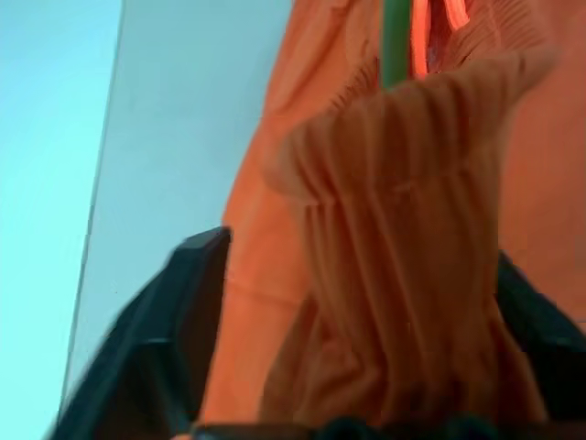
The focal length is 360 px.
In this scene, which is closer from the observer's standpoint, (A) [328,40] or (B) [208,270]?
(B) [208,270]

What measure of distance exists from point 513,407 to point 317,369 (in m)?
0.039

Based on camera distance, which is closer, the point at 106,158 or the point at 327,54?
the point at 327,54

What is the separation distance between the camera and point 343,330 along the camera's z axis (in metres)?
0.073

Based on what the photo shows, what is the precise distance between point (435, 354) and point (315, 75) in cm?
15.6

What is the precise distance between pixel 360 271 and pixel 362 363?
0.019m

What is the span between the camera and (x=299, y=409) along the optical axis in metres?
0.077

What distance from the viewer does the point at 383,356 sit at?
7.0 centimetres

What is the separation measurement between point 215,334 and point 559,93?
0.605 ft

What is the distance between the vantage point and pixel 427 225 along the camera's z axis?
65 mm

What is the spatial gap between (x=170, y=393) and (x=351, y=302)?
1.51 inches

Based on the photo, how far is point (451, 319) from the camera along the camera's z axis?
6.9 cm

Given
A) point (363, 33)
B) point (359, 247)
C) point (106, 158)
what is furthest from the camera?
point (106, 158)

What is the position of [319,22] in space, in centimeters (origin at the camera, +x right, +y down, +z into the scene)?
(1.3, -10.5, 19.0)

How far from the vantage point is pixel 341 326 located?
0.243 ft

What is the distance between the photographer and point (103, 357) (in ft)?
0.200

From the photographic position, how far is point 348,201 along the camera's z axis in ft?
0.222

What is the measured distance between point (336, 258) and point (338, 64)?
0.456 ft

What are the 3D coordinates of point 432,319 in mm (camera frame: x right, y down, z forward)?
(26, 19, 68)

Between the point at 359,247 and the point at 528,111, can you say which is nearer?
the point at 359,247

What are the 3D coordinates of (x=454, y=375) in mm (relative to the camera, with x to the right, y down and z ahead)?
(31, 30, 68)

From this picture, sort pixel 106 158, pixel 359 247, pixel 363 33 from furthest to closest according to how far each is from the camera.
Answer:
pixel 106 158
pixel 363 33
pixel 359 247

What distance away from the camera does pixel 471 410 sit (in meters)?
0.067
